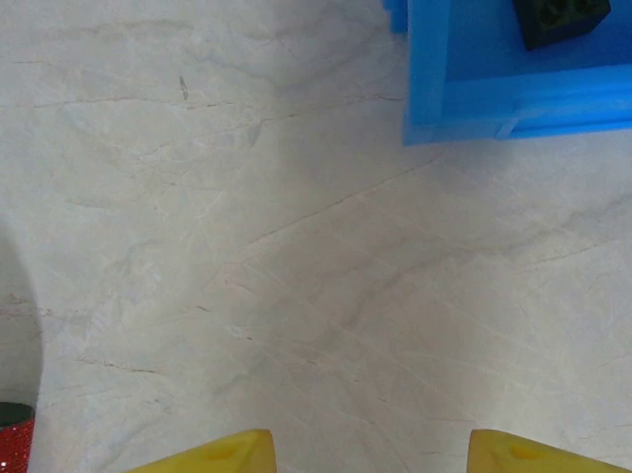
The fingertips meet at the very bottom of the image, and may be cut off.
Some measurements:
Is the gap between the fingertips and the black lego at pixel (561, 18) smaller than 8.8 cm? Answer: no
